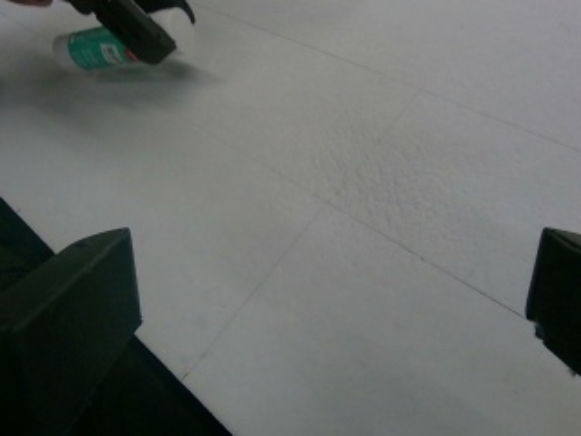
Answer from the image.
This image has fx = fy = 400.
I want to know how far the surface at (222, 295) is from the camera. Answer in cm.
19.2 centimetres
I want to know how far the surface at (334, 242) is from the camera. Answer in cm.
19.4 centimetres
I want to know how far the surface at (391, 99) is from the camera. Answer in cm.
23.1 centimetres
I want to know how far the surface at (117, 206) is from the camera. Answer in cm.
23.0 centimetres
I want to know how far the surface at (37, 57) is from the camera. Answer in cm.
31.7 centimetres
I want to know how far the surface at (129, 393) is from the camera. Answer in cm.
17.5 centimetres
